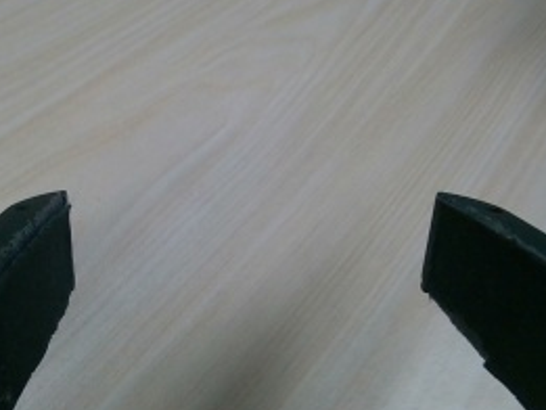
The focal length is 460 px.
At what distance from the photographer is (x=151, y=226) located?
0.159 meters

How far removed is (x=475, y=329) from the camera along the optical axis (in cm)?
9.1

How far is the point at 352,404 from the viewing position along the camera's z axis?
0.465ft

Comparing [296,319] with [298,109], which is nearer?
[296,319]

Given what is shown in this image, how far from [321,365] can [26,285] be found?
0.326ft

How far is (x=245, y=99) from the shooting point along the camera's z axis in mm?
197

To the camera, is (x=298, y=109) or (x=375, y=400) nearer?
(x=375, y=400)

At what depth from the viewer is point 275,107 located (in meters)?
0.197

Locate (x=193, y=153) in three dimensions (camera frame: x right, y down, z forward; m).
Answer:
(-0.032, -0.020, 0.178)

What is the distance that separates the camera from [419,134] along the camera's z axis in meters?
0.201

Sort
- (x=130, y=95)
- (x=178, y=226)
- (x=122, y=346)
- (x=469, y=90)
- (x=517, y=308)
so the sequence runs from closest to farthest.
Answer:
(x=517, y=308)
(x=122, y=346)
(x=178, y=226)
(x=130, y=95)
(x=469, y=90)

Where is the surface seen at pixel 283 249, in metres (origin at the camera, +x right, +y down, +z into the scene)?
(0.003, 0.016, 0.163)

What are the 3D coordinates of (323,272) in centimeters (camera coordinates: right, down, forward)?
(1.7, 2.3, 16.2)

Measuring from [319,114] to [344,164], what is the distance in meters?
0.027

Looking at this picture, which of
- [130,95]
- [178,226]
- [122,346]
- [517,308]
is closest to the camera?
[517,308]

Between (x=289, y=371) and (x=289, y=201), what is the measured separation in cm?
6.1

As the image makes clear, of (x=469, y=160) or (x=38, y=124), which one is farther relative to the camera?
(x=469, y=160)

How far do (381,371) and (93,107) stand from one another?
0.147m

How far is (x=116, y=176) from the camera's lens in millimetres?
167

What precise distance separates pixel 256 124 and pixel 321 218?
49mm

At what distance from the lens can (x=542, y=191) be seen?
19.7cm

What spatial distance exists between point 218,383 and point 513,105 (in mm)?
179

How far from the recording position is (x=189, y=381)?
0.136 metres
